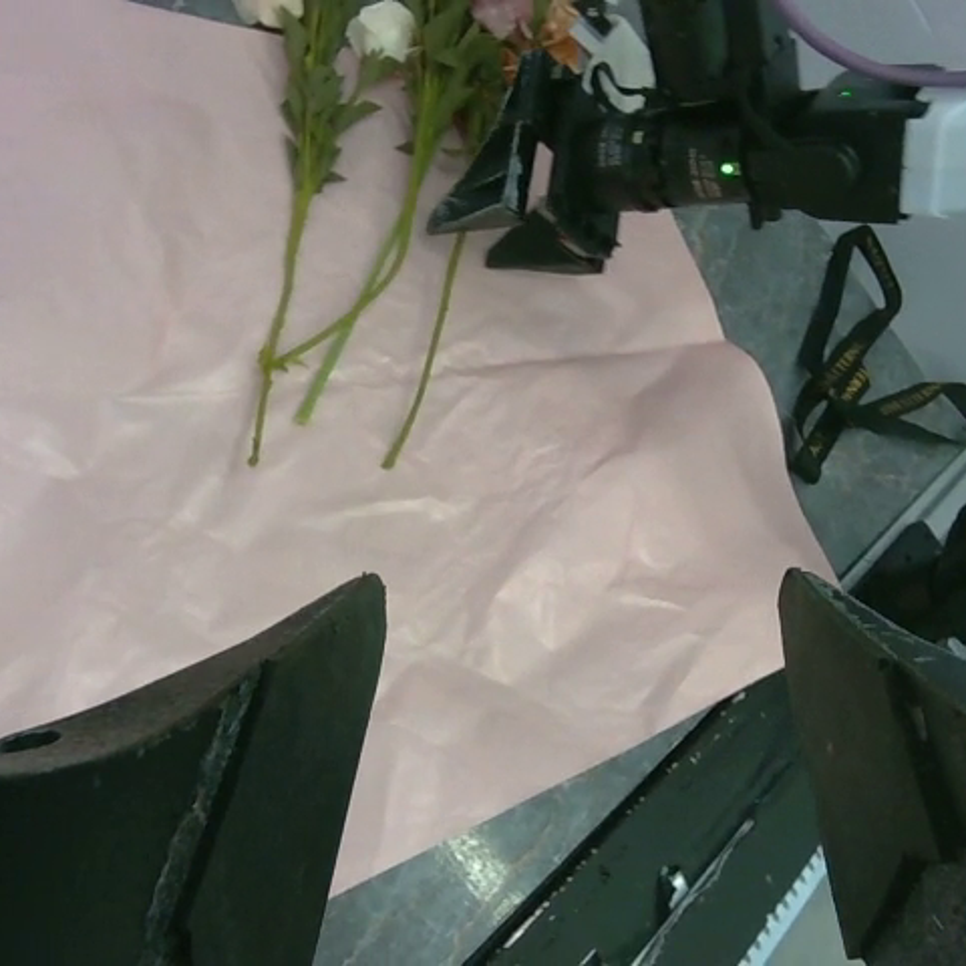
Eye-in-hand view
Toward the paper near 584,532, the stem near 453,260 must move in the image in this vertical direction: down.
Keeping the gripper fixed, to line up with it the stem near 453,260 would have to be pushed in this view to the right.
